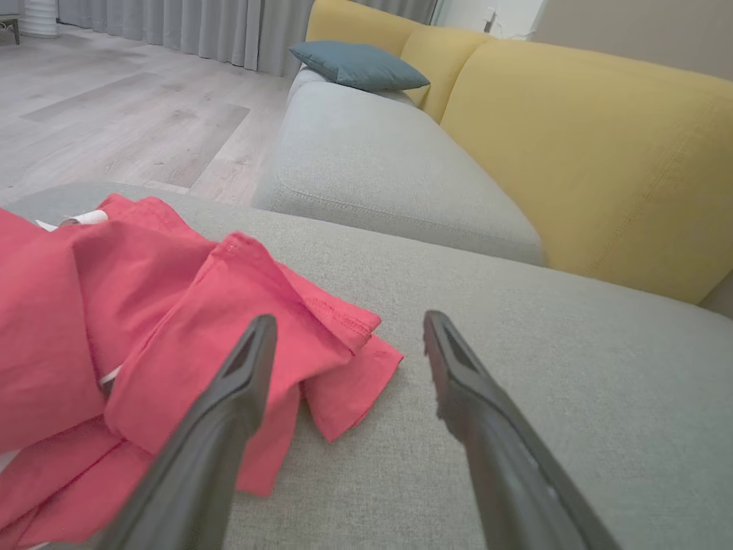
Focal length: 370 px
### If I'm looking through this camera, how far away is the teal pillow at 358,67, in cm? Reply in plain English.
In camera coordinates, the teal pillow at 358,67 has a depth of 154.9 cm.

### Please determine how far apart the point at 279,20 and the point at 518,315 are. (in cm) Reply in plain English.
The vector from the point at 279,20 to the point at 518,315 has a length of 360.9 cm.

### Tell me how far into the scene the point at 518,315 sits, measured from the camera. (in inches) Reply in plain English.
From where the picture was taken, the point at 518,315 is about 15.4 in away.

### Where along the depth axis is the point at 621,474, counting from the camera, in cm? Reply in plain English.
The distance between the lens and the point at 621,474 is 26.1 cm.

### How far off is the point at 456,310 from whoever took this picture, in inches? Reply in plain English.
The depth of the point at 456,310 is 14.4 in.

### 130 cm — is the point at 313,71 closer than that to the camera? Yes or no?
No

